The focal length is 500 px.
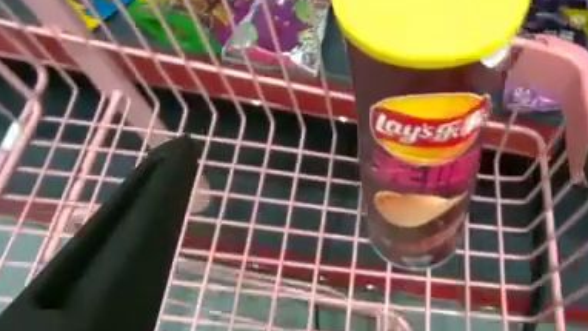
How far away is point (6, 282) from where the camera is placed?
0.945 meters

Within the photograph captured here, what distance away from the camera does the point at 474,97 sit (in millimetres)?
180

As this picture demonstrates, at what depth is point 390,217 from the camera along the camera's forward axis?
268 millimetres

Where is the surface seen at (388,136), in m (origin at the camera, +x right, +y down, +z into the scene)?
(0.041, -0.012, 0.206)

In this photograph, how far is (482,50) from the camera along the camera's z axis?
0.160 m

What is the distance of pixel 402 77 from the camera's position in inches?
6.80

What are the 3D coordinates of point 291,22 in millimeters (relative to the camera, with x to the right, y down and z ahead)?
(1, -156, 549)

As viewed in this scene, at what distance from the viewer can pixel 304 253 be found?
2.803 ft

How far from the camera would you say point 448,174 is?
0.223 meters

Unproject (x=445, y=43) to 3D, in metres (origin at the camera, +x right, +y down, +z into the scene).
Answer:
(0.051, -0.041, 0.163)

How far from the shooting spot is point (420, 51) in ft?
0.533

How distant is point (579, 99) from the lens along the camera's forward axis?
25.6cm
